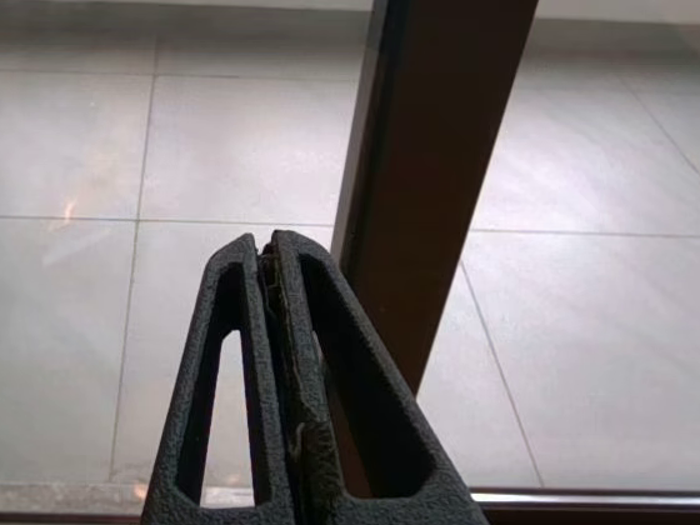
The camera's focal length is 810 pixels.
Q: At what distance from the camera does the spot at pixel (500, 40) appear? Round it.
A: 54 centimeters.
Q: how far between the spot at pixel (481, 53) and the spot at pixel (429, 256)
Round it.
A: About 17 centimeters, straight-line.
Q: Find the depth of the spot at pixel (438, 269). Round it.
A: Roughly 66 centimeters from the viewpoint.
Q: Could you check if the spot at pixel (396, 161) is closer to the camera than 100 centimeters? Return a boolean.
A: true
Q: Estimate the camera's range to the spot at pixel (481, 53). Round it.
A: Around 55 centimeters.
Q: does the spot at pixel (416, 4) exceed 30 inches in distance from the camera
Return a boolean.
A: false
